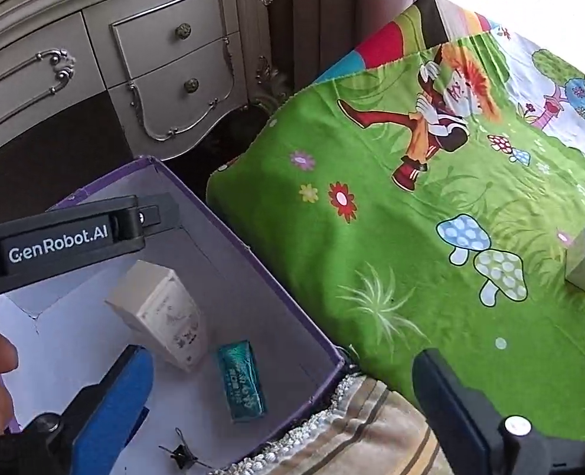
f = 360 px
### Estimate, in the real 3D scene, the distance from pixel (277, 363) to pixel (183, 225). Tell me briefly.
The estimated distance from pixel (183, 225) to pixel (277, 363) is 0.214 metres.

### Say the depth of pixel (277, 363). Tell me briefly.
Pixel (277, 363) lies at roughly 0.309 metres from the camera.

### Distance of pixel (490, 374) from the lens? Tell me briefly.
The camera's distance to pixel (490, 374) comes out to 0.222 metres.

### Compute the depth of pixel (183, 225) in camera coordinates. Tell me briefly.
The camera is separated from pixel (183, 225) by 0.433 metres.

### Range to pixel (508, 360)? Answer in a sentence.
Seen from the camera, pixel (508, 360) lies at a depth of 0.228 metres.

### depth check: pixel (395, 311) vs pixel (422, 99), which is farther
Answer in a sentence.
Measured from the camera, the farther of pixel (395, 311) and pixel (422, 99) is pixel (422, 99).

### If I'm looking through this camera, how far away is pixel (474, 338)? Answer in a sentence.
In this image, the depth of pixel (474, 338) is roughly 0.240 metres.

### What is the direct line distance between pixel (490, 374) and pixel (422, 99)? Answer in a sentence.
The actual distance between pixel (490, 374) and pixel (422, 99) is close to 0.314 metres.

